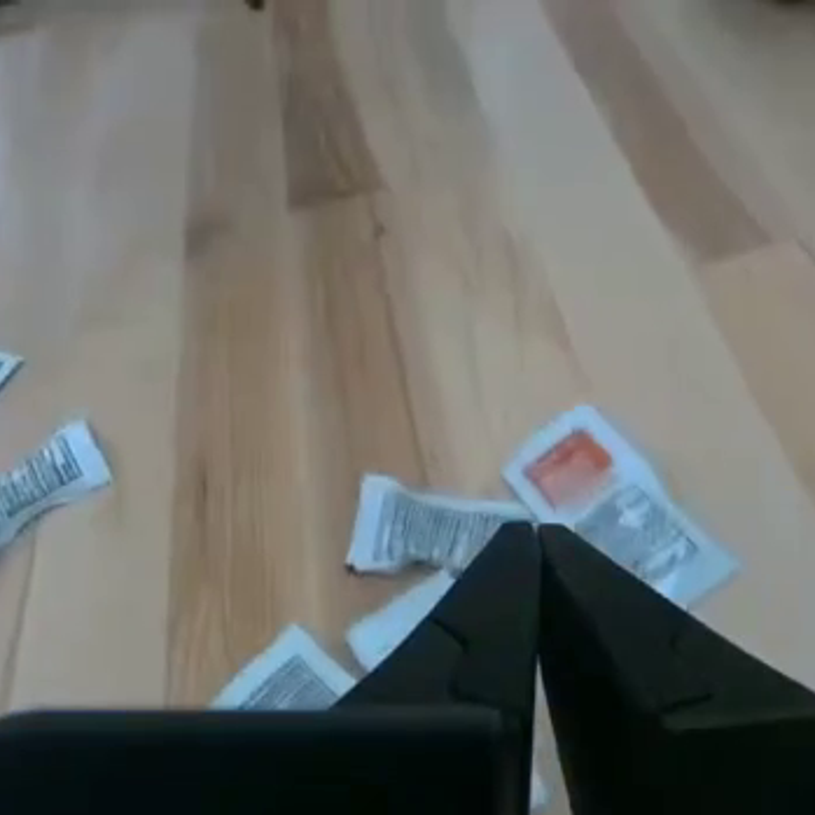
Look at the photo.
lens-to-orange label at (x=568, y=470) distance ... 21.1 centimeters
the orange label at (x=568, y=470) width across ... 2.1 centimeters
